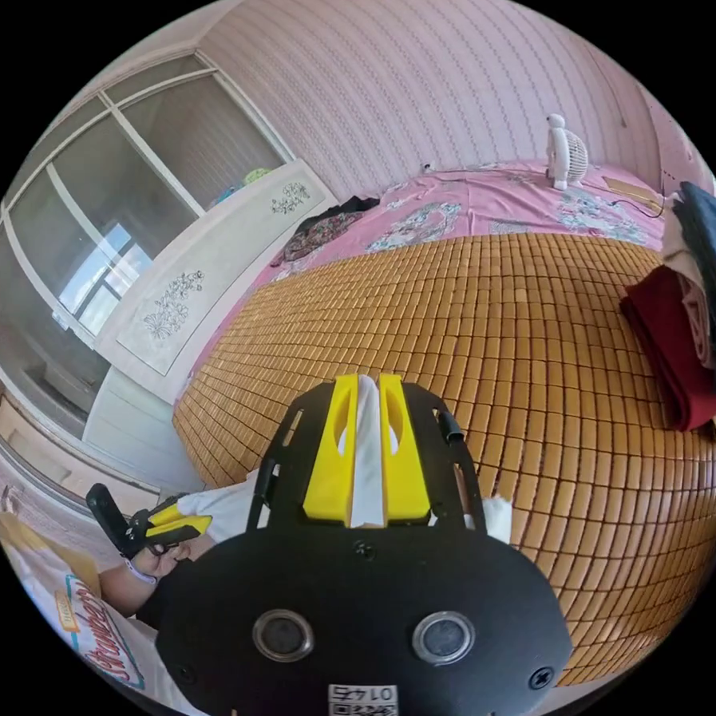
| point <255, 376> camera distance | 67.2cm |
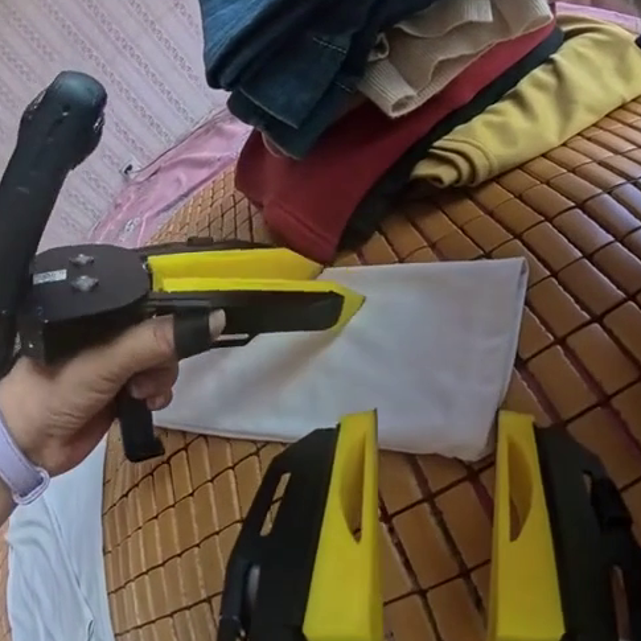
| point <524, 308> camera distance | 21.1cm |
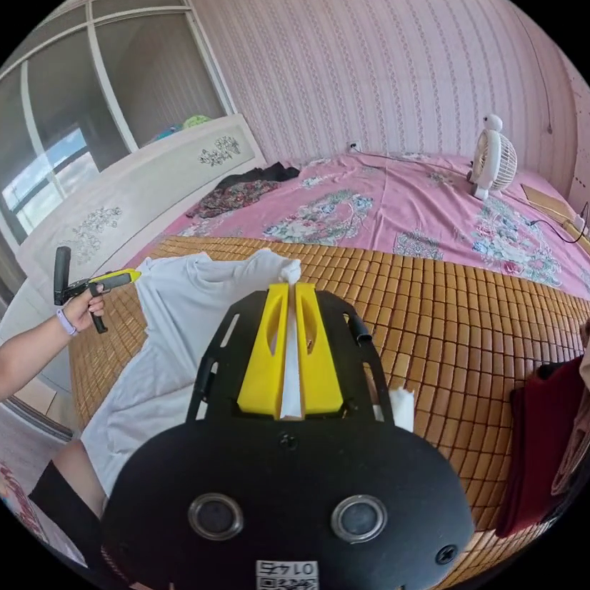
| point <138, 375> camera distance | 41.8cm |
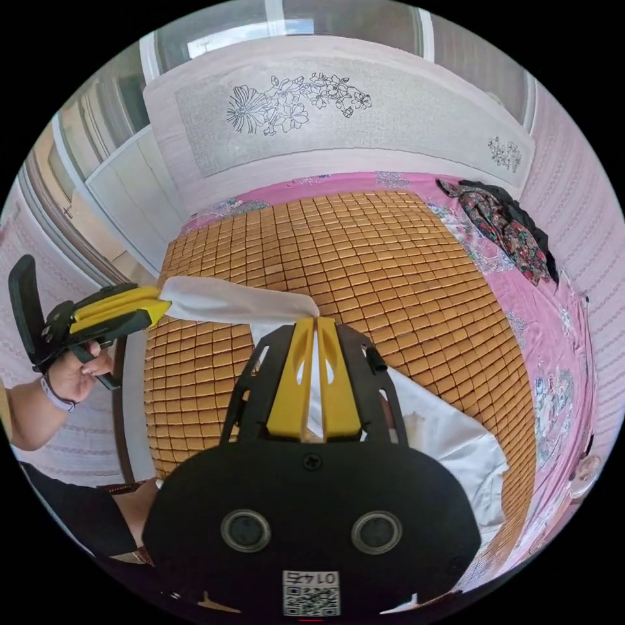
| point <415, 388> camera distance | 33.5cm |
